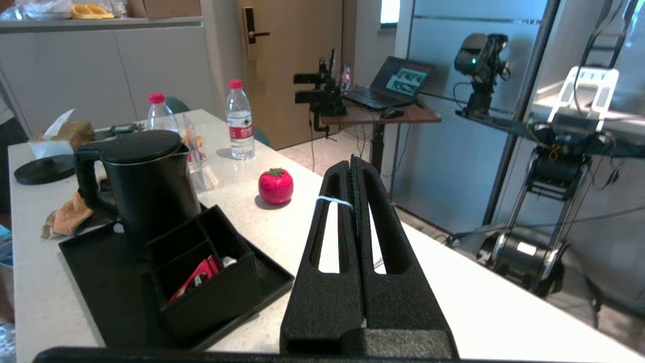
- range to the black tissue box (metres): 0.42
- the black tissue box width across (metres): 0.13
